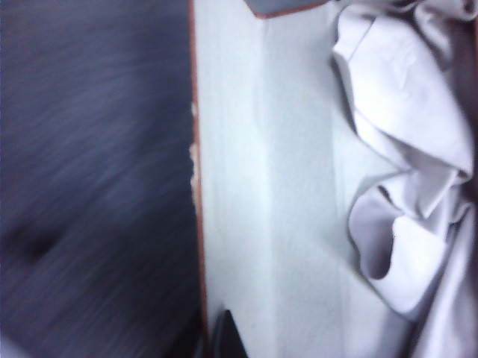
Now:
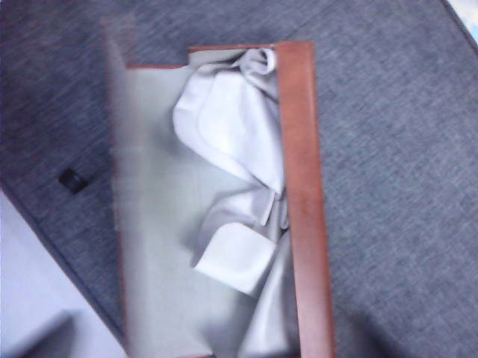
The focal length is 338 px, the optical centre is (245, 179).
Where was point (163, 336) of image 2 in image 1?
out of view
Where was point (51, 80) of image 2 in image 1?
out of view
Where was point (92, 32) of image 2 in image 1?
out of view
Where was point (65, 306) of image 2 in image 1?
out of view
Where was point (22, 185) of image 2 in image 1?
out of view
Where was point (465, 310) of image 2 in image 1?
out of view
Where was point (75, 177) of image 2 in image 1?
out of view
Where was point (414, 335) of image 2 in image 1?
out of view
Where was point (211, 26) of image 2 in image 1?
out of view
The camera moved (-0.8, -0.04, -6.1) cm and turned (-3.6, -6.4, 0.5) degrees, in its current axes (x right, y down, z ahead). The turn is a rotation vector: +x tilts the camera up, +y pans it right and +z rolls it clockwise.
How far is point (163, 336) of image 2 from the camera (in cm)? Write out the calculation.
In image 1: out of view, so can't triangulate
Depth by eye ≈ 18.2 cm
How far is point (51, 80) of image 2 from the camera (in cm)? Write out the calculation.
In image 1: out of view, so can't triangulate
Depth by eye ≈ 17.6 cm
